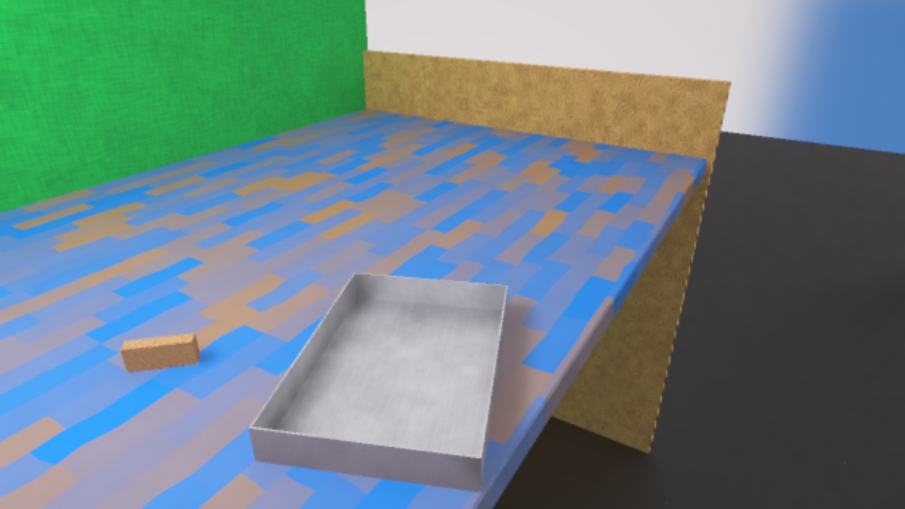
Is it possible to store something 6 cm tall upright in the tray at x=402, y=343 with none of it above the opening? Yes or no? no
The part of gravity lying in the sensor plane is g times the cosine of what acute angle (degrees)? 26 degrees
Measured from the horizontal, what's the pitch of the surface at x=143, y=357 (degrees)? 90 degrees
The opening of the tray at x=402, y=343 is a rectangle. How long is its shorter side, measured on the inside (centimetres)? 16 cm
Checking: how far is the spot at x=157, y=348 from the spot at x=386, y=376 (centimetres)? 19 cm
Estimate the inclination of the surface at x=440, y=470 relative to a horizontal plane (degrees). 90 degrees
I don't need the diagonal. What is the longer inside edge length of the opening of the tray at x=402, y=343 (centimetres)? 22 cm
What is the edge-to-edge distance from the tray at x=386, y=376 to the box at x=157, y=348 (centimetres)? 10 cm
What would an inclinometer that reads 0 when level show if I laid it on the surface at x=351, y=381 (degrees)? 0 degrees
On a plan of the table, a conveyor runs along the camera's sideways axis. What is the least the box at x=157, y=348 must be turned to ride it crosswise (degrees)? 77 degrees
